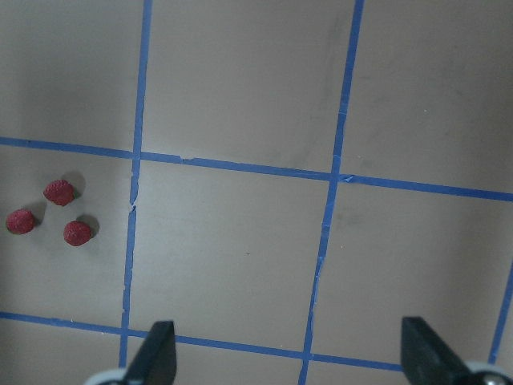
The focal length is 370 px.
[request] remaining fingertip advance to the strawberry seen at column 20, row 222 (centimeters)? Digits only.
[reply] 29.0
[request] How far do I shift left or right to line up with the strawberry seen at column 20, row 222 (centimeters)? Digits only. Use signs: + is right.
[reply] -30.5
